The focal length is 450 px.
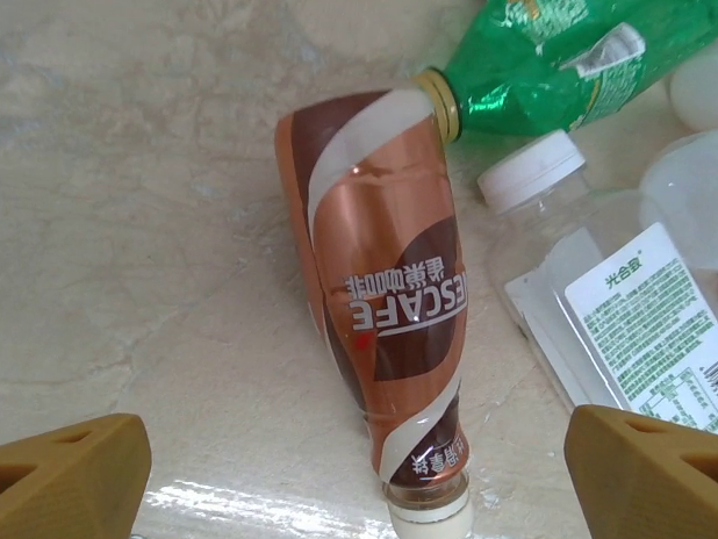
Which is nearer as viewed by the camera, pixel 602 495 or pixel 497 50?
pixel 602 495

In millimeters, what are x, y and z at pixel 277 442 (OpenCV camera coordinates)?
(-34, 71, 185)

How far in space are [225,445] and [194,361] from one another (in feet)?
0.12

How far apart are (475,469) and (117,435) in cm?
16.0

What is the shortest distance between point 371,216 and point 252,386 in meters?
0.09

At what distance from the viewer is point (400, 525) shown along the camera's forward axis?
16.8cm

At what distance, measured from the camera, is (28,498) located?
0.205 ft

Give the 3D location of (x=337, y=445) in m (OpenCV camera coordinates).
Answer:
(-0.009, 0.073, 0.189)

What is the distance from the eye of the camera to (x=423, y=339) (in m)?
0.14

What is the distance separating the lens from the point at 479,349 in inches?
7.96

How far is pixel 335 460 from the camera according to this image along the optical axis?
0.19 metres

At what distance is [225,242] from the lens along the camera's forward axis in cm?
18.6

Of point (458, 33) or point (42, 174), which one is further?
point (458, 33)

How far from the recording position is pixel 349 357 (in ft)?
0.50

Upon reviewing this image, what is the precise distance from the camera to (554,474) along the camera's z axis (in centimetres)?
20.5

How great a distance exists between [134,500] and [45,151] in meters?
0.15

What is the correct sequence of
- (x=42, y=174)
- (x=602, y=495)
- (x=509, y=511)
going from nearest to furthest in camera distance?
(x=602, y=495), (x=42, y=174), (x=509, y=511)

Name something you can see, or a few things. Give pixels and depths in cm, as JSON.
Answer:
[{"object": "brown bottle", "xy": [383, 327], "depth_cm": 14.2}, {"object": "crushed green bottle", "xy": [552, 59], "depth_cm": 18.4}]
